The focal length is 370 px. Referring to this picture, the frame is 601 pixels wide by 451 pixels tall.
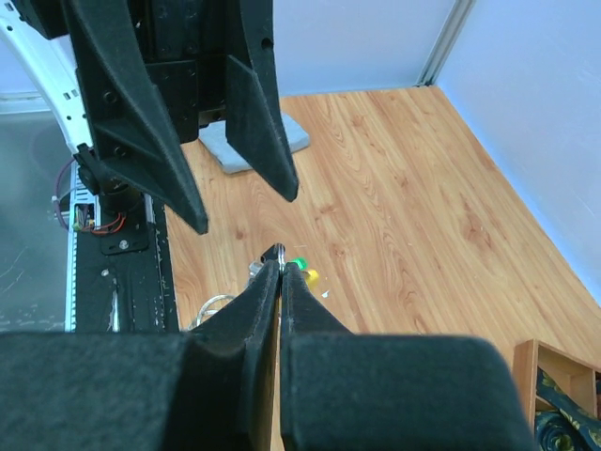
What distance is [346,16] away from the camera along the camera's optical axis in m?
0.784

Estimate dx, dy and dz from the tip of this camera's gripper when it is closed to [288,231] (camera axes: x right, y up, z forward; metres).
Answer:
(-0.009, 0.005, 0.491)

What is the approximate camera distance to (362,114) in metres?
0.844

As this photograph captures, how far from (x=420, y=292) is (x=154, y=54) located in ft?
1.798

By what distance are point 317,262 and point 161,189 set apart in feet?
1.479

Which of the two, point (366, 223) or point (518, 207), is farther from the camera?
point (518, 207)

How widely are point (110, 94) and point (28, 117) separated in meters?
0.705

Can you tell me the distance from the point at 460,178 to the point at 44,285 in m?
0.780

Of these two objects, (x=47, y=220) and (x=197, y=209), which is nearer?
(x=197, y=209)

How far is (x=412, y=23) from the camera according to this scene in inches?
33.16

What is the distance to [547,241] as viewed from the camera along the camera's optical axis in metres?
0.710

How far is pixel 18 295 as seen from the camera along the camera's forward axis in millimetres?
515

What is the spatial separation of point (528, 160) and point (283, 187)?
0.744 m

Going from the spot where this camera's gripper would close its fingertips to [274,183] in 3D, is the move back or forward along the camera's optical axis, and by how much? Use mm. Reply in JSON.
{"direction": "forward", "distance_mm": 52}

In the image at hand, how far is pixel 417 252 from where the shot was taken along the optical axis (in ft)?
2.145

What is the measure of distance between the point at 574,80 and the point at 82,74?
0.779m

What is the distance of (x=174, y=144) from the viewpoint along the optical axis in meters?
0.161

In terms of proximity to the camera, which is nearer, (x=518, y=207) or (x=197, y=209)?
(x=197, y=209)

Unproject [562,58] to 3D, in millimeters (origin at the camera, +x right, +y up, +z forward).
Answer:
(478, 297, 653)

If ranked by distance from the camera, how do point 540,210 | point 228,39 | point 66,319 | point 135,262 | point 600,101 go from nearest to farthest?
point 228,39 < point 66,319 < point 135,262 < point 600,101 < point 540,210

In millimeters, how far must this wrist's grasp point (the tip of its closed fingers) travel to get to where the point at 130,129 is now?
105

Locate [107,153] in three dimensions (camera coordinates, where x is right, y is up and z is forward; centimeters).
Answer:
(-9.9, 3.6, 19.0)

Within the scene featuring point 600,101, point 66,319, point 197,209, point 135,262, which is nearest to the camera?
point 197,209

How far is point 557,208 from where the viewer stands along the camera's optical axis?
0.706m

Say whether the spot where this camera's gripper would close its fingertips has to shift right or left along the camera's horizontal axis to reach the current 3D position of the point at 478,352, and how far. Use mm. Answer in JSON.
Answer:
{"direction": "right", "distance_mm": 23}

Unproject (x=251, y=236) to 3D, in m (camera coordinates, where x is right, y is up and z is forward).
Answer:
(-0.079, -0.022, 0.625)

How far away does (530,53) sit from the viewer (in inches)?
27.93
